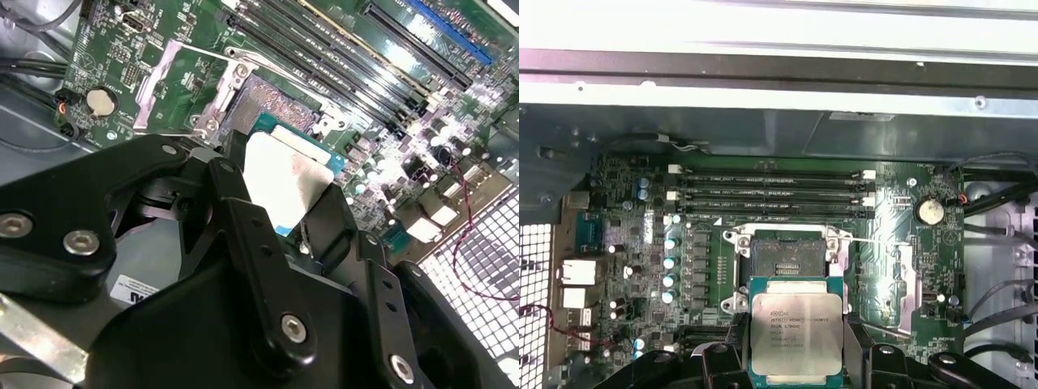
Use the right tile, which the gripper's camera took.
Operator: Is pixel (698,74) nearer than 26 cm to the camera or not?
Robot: Yes.
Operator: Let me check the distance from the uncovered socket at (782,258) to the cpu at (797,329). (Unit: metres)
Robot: 0.105 m.
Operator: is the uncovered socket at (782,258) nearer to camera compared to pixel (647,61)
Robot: No.
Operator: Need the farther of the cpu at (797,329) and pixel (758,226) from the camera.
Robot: Pixel (758,226).
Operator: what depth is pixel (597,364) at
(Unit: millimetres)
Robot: 249 mm.
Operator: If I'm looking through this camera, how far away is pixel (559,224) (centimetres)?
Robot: 22.5 cm.
